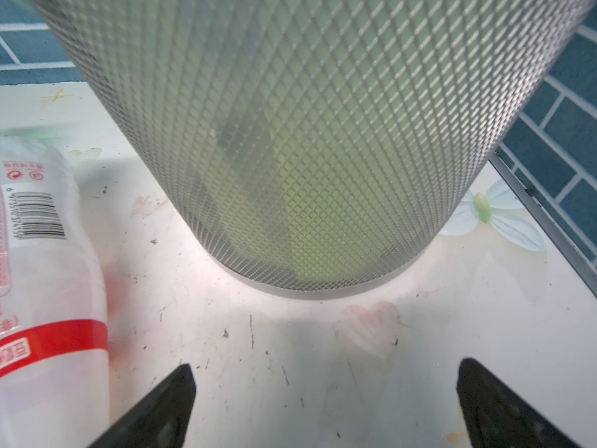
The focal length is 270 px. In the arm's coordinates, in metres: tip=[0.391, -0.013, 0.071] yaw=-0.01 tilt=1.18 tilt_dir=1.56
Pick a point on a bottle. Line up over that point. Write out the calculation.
Bottle: pixel (29, 297)
Where the gripper would land: (320, 405)
Error right in the picture ≈ -0.131 m
Error up in the picture ≈ 0.032 m
Picture right, in the arm's axes = (cos(yaw), sin(yaw)) = (cos(-0.01), sin(-0.01)) = (1.000, -0.010)
Picture up, in the arm's axes = (-sin(yaw), cos(yaw)) = (0.010, 1.000)
Move = error right · picture right + error up · picture up = -0.131 · (1.000, -0.010) + 0.032 · (0.010, 1.000) = (-0.131, 0.033) m
New position = tip + move = (0.391, -0.013) + (-0.131, 0.033) = (0.260, 0.020) m
Distance to move = √((-0.131)² + 0.033²) = 0.135 m
Lined up before the move (within 0.02 m)? 0.135 ≥ 0.02, so no
